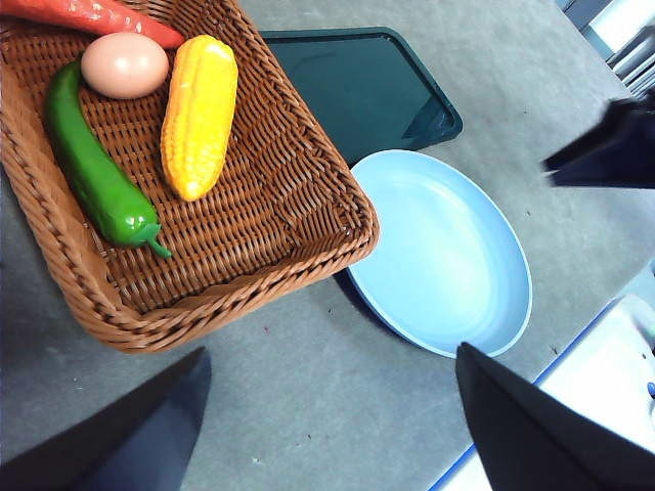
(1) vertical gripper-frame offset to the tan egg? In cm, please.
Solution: up by 7.6
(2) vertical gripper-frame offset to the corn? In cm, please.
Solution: up by 4.5
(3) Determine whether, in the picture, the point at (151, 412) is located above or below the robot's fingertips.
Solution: below
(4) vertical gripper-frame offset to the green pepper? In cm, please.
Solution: up by 1.7
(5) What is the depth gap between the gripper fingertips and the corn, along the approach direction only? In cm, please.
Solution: 21.5
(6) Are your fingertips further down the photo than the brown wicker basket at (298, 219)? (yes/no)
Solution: yes
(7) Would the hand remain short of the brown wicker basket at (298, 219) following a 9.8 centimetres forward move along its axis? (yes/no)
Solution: yes
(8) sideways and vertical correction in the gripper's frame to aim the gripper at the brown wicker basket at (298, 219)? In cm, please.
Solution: left by 2.9; down by 3.3
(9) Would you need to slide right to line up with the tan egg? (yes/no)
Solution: no
